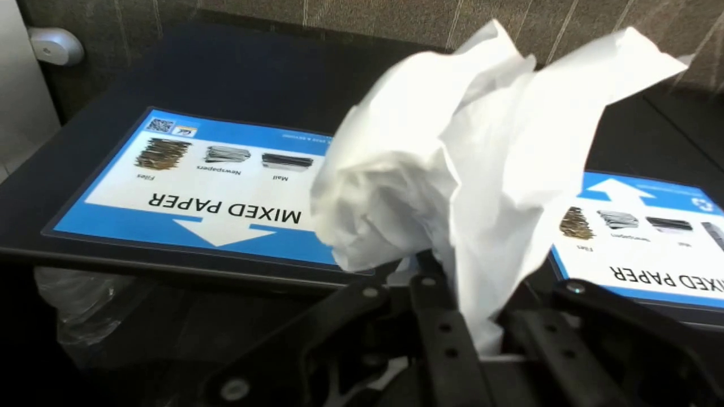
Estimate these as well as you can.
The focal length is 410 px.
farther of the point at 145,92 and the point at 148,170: The point at 145,92
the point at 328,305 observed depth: 0.114 meters
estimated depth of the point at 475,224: 0.126 meters
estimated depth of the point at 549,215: 0.121 meters
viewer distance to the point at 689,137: 0.727 meters
